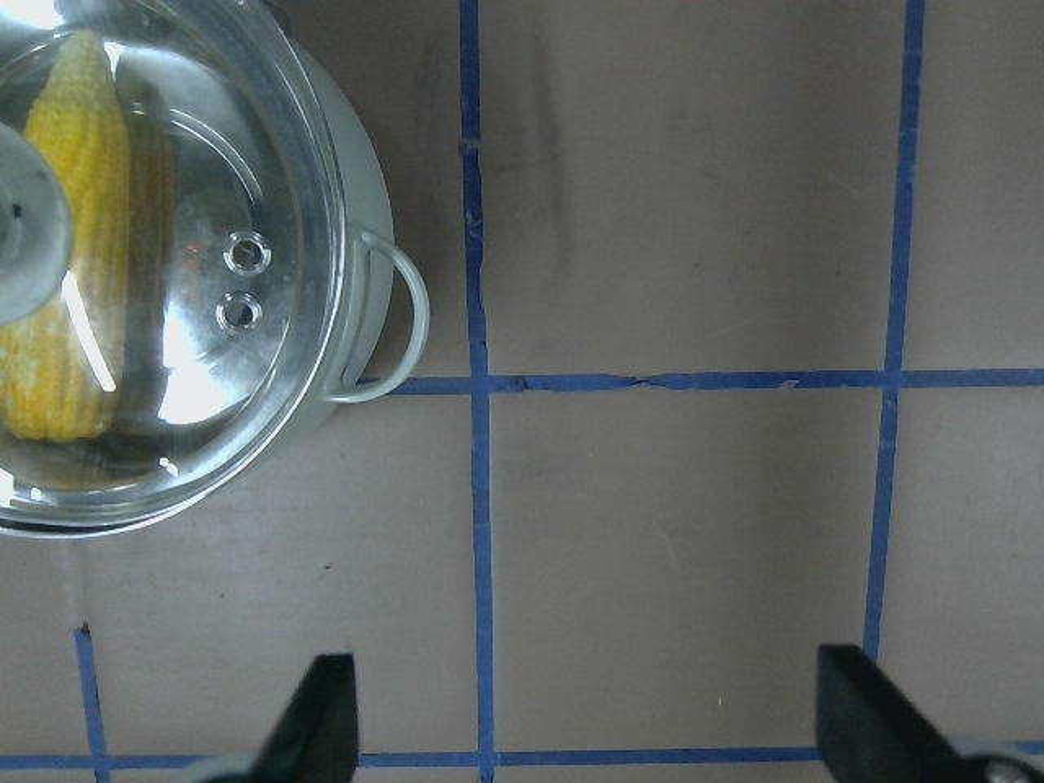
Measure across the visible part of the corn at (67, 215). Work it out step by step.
Actual span ≈ 18.0 cm
Edges: (58, 441), (75, 34)
Apparent span = √((75 - 58)² + (441 - 34)²) = 407 px
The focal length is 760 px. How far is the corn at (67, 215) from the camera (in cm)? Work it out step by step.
Distance from the camera = focal length × actual span / apparent span = 760 × 18.0 / 407 = 33.6 cm
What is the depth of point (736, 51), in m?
0.40
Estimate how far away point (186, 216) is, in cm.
37.2
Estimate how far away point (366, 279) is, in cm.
32.4
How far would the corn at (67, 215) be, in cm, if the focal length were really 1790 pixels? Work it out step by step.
Distance from the camera = focal length × actual span / apparent span = 1790 × 18.0 / 407 = 79.2 cm
